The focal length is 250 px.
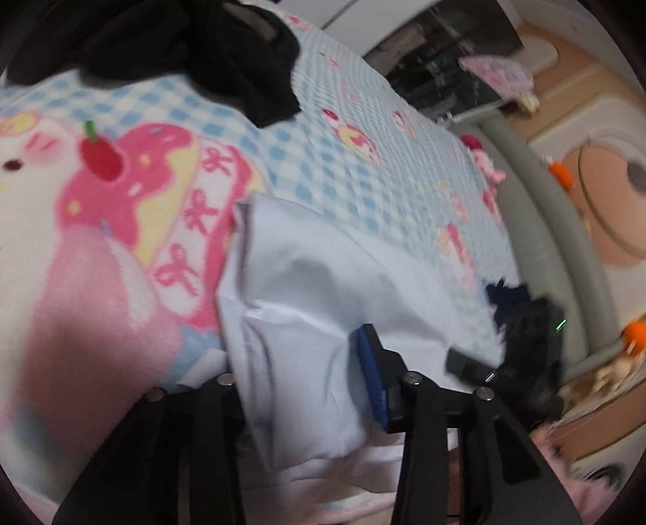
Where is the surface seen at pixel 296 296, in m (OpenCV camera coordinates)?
(-0.010, 0.013, 0.115)

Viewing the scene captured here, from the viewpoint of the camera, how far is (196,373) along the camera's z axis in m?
0.082

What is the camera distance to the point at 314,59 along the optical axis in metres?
0.501

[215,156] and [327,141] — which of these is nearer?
[215,156]

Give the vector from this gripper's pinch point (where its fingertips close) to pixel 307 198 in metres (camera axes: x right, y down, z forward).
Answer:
(-0.007, -0.090, 0.061)

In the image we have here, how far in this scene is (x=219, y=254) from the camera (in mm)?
117

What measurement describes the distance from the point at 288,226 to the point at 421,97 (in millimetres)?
2356

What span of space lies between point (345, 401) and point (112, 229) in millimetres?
125

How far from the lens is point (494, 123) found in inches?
42.74

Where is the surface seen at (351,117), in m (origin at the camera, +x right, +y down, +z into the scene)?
(0.065, -0.285, 0.407)

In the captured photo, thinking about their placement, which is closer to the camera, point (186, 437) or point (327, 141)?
point (186, 437)

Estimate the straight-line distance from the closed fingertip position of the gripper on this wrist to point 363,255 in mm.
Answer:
49

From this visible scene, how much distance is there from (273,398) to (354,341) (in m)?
0.054

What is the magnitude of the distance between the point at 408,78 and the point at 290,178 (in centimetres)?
218.3

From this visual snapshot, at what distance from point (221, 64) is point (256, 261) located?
0.177 m

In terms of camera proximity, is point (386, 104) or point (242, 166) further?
point (386, 104)

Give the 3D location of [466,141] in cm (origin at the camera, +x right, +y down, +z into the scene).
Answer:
(78.8, -66.6, 101.8)

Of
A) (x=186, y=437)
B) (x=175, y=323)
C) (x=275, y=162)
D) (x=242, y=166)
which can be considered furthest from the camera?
(x=275, y=162)

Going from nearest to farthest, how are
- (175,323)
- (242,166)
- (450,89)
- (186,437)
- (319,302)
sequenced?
1. (186,437)
2. (175,323)
3. (319,302)
4. (242,166)
5. (450,89)

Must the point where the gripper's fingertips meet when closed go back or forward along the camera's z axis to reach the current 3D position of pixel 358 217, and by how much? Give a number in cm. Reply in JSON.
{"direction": "forward", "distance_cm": 10.3}

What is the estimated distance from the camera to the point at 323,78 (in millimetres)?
446

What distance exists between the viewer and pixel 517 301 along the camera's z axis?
467 mm

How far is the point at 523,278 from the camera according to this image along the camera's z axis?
77.5 centimetres

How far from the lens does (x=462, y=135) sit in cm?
107.7

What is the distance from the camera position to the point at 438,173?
72.4 cm

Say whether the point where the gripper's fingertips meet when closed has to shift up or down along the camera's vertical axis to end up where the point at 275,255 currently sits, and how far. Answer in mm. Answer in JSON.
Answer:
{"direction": "up", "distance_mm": 40}

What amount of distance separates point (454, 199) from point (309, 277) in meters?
0.769
